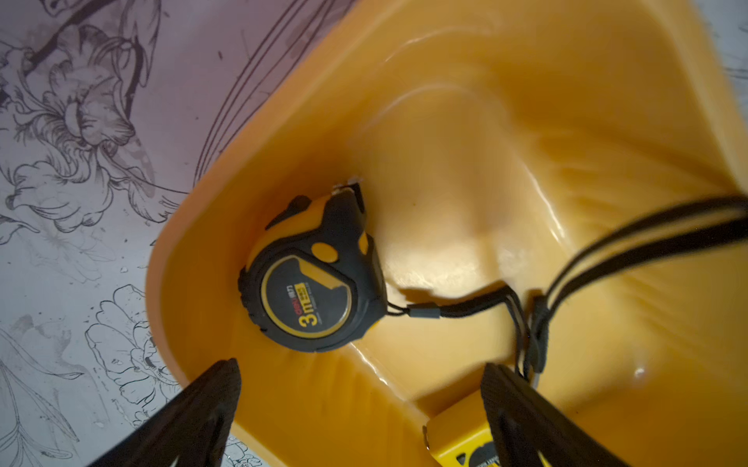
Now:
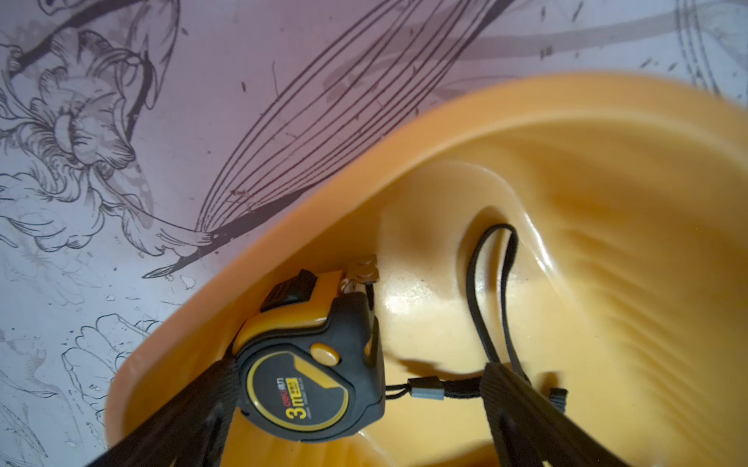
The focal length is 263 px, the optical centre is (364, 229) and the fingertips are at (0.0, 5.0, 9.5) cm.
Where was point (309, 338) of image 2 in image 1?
[309, 238]
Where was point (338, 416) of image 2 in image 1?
[345, 318]
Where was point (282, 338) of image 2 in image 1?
[286, 244]
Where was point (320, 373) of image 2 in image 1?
[324, 274]
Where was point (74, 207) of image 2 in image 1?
[86, 187]
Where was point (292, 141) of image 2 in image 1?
[266, 97]
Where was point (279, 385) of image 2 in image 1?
[289, 293]
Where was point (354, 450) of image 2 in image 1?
[361, 379]
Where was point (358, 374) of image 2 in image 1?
[356, 268]
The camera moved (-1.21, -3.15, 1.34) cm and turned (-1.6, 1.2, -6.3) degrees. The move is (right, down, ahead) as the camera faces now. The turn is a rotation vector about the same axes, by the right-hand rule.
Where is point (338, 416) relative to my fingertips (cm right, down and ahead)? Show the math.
Same point in image 1: (345, 318)
Lens distortion: small
Without the rotation = (345, 318) rotated by (1.6, -1.2, 6.3) degrees = (330, 307)
Shift in y = 307 − 416 = -109 px
Pixels from centre = 307 − 229 = 78 px
Depth = (focal length × move down − pixels from centre × move ahead) ÷ shift = (263 × (-3.15) − 78 × 1.34) ÷ (-109) = (-828.45 − 104.52) ÷ (-109) = -932.97 ÷ (-109) = 8.6 cm
Right of the camera ≈ -0.8 cm
Down from the camera ≈ 5.7 cm
Offset = (right, down, depth) − fingertips = (-0.8, 5.7, 8.6) − (0.0, 5.0, 9.5) = (-0.8, 0.7, -0.9) cm
Would closing now pinch that exact spot? yes
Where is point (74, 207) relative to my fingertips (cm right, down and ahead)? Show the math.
Same point in image 1: (86, 187)
Lens distortion: small
Without the rotation = (86, 187) rotated by (1.6, -1.2, 6.3) degrees = (79, 147)
Shift in y = 147 − 207 = -60 px
Pixels from centre = 147 − 229 = -82 px
Depth = (focal length × move down − pixels from centre × move ahead) ÷ shift = (263 × (-3.15) − (-82) × 1.34) ÷ (-60) = (-828.45 − (-109.88)) ÷ (-60) = -718.57 ÷ (-60) = 12.0 cm
Right of the camera = (x − centre x) × depth ÷ focal length = (74 − 364) × 12.0 ÷ 263 = -13.2 cm
Down from the camera = (y − centre y) × depth ÷ focal length = (207 − 229) × 12.0 ÷ 263 = -1.0 cm
Offset = (right, down, depth) − fingertips = (-13.2, -1.0, 12.0) − (0.0, 5.0, 9.5) = (-13.2, -6.0, 2.5) cm
Would closing now pinch that exact spot? no
